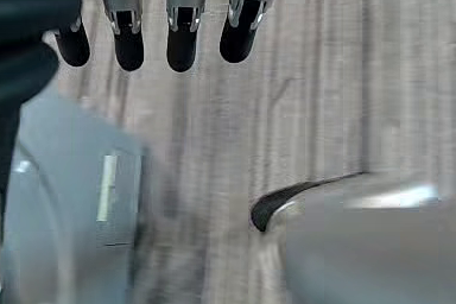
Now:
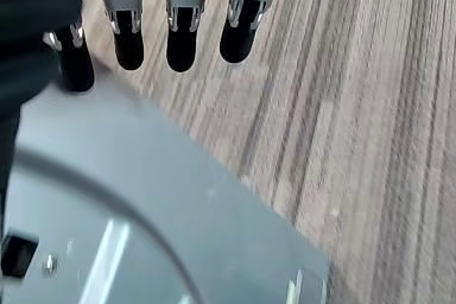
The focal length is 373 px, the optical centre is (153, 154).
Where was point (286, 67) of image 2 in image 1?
hidden
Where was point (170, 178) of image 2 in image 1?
hidden
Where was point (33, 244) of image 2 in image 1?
out of view
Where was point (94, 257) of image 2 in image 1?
out of view
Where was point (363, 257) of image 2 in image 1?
[169, 143]
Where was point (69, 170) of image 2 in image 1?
out of view
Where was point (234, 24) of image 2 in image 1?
on the gripper
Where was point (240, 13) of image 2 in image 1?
on the gripper
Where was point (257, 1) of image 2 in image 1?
on the gripper
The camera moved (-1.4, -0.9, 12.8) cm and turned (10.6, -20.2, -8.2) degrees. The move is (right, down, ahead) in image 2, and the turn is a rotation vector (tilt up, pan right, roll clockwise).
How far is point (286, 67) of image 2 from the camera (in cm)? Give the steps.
In image 1: hidden, so can't triangulate
Estimated depth ~ 61.7 cm
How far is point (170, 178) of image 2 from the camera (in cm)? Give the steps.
In image 1: hidden, so can't triangulate
Estimated depth ~ 17.7 cm
